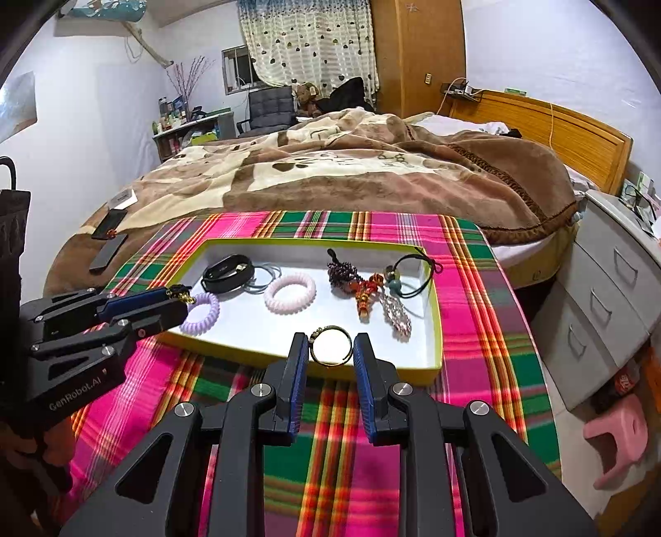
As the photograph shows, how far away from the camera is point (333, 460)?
0.14m

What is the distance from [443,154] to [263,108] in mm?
1995

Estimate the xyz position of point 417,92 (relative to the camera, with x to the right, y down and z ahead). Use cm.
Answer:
(65.9, -137.7, 144.5)

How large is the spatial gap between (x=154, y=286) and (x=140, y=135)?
2.31 m

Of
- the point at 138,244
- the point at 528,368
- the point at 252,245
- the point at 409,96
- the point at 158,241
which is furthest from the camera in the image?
the point at 409,96

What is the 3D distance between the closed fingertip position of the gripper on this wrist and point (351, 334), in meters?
0.10

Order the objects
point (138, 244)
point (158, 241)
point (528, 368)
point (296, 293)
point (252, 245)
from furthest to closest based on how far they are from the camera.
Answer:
point (138, 244), point (158, 241), point (252, 245), point (296, 293), point (528, 368)

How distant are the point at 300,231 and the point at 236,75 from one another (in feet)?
8.78

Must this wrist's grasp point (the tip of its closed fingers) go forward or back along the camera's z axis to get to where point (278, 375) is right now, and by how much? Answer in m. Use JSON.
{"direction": "back", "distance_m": 0.040}

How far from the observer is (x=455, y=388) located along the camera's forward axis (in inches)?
6.92

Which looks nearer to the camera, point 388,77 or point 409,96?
point 409,96

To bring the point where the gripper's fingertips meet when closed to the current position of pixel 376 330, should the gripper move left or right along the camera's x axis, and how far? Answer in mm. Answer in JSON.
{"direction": "right", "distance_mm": 43}

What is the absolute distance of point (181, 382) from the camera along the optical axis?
0.632ft

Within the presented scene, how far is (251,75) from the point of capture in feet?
6.16

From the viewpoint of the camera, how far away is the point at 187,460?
4.7 cm

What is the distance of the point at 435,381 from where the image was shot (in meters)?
0.18

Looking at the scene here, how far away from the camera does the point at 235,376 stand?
20.0 cm

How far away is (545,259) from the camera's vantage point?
53.9 cm

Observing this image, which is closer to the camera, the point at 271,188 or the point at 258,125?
the point at 271,188

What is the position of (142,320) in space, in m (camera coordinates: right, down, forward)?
(-0.111, 0.026, 0.121)

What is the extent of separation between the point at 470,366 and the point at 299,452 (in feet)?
0.52

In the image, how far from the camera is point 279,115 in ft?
6.69

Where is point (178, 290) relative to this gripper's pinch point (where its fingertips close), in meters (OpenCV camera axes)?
(-0.106, -0.028, 0.027)

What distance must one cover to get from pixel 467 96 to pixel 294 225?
170.1cm

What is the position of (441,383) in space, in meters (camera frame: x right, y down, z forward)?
(0.093, 0.088, 0.182)

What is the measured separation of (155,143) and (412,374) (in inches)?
108.49

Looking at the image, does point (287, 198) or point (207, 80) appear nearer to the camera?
point (287, 198)
